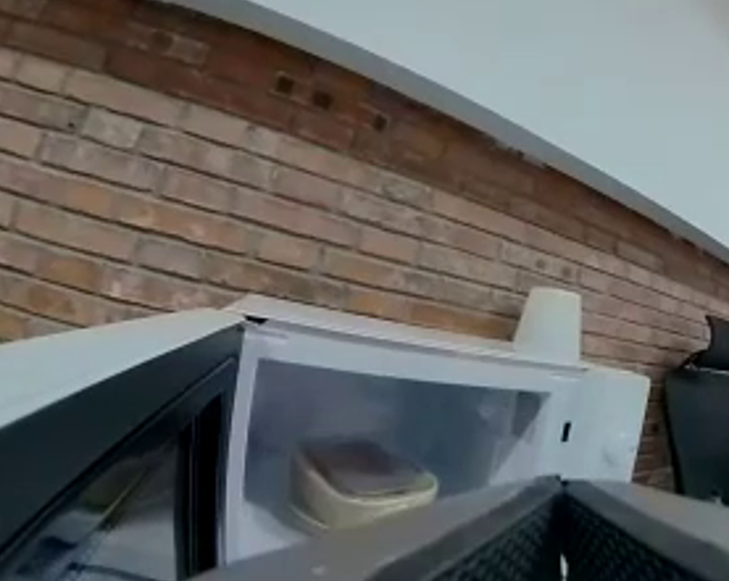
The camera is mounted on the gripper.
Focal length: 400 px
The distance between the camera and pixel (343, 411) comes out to 59.8 centimeters.
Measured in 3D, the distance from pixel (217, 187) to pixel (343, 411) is 44.7 centimeters.
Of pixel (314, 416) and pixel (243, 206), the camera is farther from pixel (243, 206).
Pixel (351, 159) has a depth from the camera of 79.2 centimeters.
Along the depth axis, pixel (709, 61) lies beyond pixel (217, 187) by 11.5 centimeters.
